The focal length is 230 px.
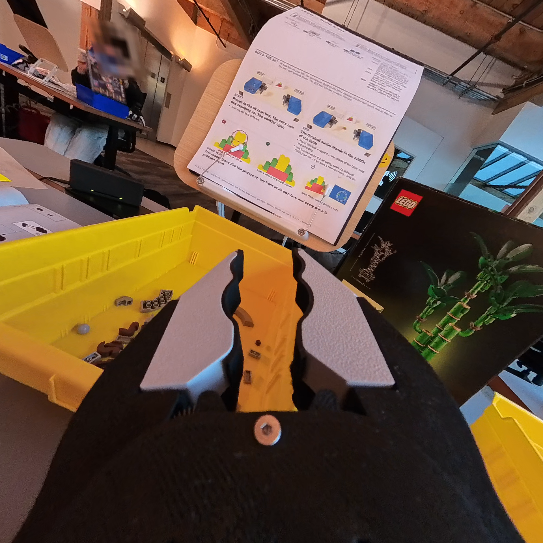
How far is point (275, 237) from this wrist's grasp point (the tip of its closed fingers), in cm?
332.8

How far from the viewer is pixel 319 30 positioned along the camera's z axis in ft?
1.342

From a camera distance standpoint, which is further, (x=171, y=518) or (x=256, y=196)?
(x=256, y=196)

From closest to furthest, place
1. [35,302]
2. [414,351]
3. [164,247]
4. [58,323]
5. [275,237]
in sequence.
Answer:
[414,351], [35,302], [58,323], [164,247], [275,237]

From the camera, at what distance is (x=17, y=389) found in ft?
0.551

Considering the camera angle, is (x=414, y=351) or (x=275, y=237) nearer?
(x=414, y=351)

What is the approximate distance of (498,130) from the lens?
3.202 m

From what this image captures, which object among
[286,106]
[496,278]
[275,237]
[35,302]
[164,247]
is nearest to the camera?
[35,302]

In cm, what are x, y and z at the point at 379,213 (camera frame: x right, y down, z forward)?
(13.7, -7.4, 28.8)

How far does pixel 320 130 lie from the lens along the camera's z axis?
0.381 meters

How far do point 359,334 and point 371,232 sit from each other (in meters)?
0.249

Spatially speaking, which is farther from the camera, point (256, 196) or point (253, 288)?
point (253, 288)

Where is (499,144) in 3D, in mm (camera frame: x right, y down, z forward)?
(3166, -1757, 3163)

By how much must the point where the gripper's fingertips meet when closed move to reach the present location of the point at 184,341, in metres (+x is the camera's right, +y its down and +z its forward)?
(-0.027, 0.036, -0.078)

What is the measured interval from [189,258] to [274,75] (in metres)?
0.345

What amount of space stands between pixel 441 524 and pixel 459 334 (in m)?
0.266

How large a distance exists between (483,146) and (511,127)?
0.379 metres

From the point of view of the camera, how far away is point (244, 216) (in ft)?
12.376

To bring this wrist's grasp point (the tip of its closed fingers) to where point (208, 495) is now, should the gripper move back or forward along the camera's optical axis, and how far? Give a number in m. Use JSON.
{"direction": "back", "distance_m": 0.112}

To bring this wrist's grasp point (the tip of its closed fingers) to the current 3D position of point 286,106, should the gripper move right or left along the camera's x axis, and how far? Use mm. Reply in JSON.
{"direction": "right", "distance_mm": 26}

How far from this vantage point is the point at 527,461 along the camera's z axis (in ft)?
0.640

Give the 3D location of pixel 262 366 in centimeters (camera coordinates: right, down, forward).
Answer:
(-1.0, 11.0, 26.4)

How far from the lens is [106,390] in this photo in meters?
0.062

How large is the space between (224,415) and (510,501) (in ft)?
0.991

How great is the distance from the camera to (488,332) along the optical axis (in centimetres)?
22.7

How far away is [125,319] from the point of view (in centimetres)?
25.5

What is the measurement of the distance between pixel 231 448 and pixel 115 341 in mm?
231
